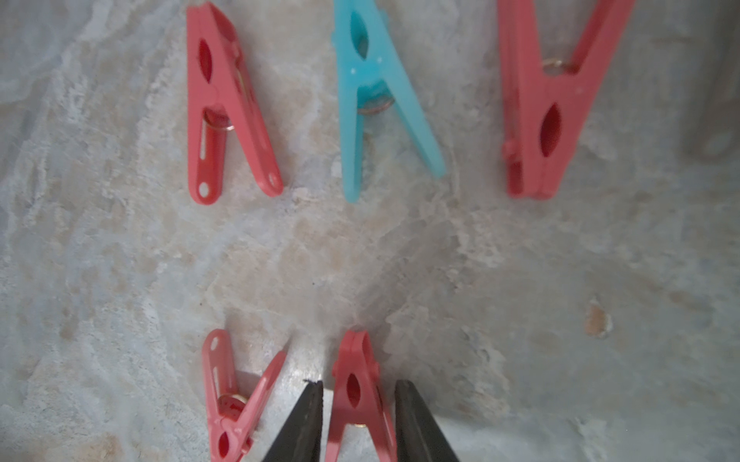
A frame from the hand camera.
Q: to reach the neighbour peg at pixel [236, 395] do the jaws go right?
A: no
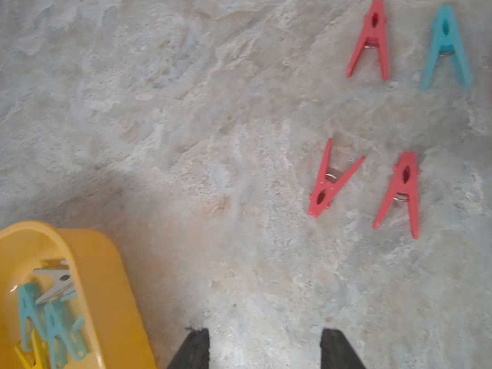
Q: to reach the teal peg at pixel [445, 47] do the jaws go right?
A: yes
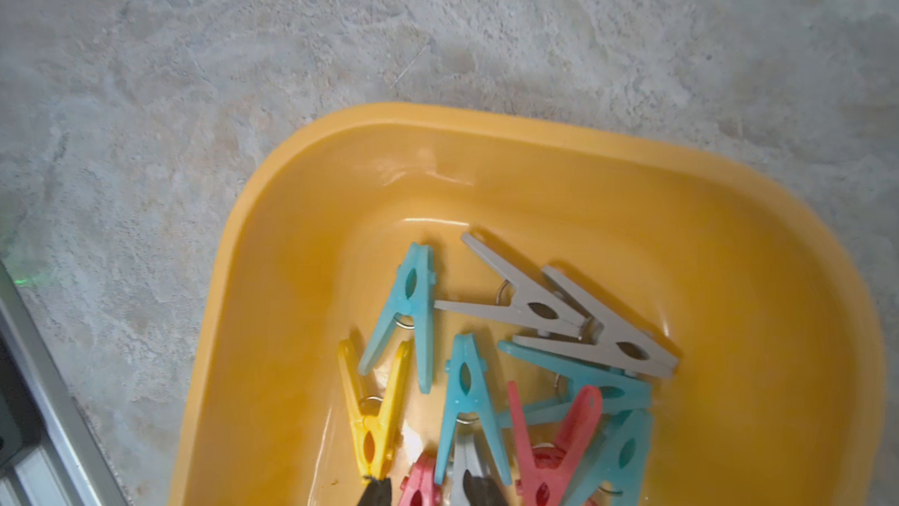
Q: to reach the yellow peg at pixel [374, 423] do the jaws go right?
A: no
